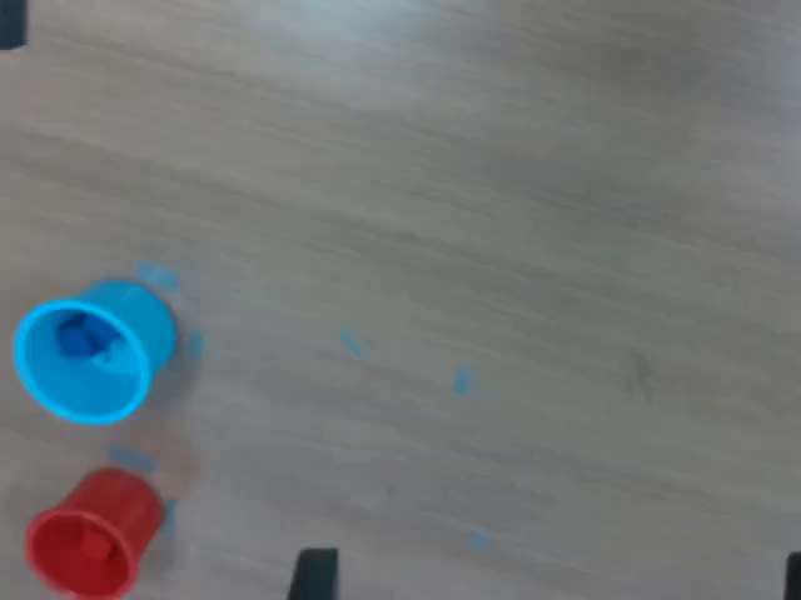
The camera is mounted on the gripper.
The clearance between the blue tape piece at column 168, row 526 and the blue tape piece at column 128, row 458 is 3.0 cm.
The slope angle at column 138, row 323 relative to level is 83 deg.
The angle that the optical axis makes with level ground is 68 deg.
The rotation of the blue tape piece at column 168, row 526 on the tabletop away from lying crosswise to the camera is 85 deg.
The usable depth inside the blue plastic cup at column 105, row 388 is 6.6 cm.
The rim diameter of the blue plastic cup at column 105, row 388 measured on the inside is 9.1 cm.
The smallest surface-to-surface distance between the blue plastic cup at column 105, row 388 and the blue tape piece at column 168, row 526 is 12.2 cm.
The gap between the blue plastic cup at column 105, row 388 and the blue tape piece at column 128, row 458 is 7.1 cm.
